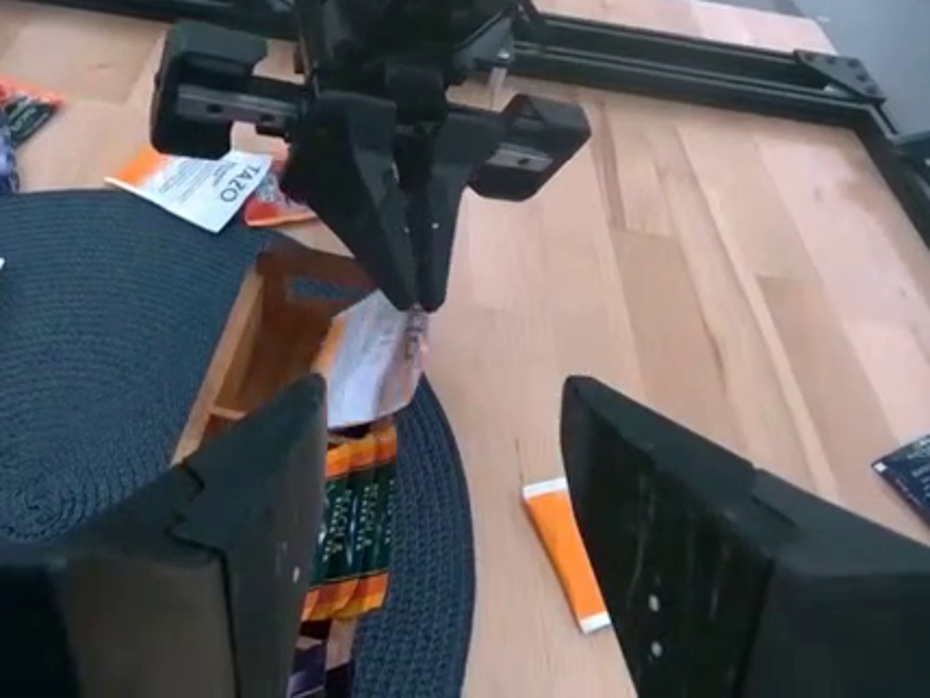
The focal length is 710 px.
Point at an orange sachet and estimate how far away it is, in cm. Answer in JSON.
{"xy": [558, 549], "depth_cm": 31.5}
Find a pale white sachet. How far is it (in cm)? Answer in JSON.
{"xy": [378, 360], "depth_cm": 25.7}
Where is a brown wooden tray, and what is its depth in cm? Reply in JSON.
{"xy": [254, 343], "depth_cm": 33.7}
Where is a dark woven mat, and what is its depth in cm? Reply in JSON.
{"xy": [76, 352], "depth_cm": 34.5}
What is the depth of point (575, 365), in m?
0.39
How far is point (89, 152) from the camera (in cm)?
44.1
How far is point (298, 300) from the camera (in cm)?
33.6
